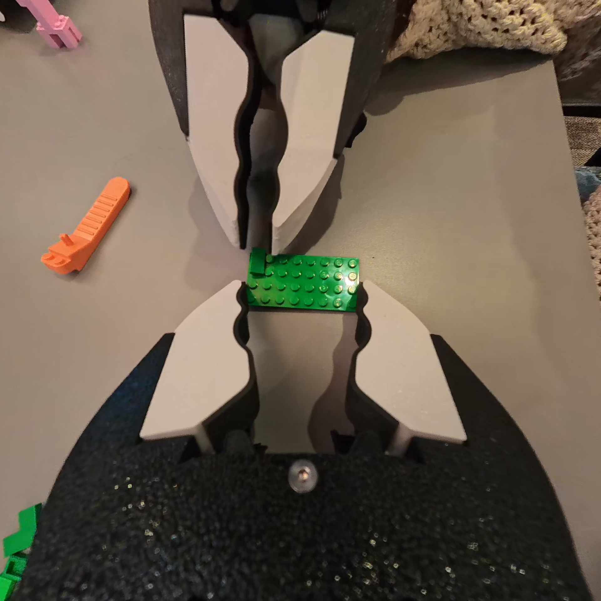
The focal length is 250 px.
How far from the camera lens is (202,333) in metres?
0.09

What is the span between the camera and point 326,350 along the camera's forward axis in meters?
0.14

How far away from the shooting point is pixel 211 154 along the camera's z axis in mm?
116

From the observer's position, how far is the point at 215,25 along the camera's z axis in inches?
3.86

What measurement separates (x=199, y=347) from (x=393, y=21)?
13.7 cm

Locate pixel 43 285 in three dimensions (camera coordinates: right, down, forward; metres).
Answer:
(-0.162, -0.009, 0.159)

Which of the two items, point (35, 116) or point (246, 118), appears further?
point (35, 116)

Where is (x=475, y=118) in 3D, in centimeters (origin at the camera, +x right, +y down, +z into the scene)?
(12.1, -12.6, 17.4)

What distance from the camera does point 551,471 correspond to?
116mm

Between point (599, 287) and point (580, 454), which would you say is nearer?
point (580, 454)

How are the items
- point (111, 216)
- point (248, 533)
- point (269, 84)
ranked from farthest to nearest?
point (111, 216), point (269, 84), point (248, 533)

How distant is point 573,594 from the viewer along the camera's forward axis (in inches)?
1.55

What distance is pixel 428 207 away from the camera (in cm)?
15.8

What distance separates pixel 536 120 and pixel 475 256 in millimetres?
114

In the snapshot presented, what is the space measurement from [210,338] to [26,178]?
0.22 metres

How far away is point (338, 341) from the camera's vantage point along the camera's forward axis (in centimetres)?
13.9

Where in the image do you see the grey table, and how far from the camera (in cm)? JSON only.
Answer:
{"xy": [455, 195], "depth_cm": 15.9}

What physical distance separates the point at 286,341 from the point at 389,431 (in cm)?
8.2

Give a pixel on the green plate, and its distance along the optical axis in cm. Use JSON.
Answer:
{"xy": [302, 286], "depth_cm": 14.3}
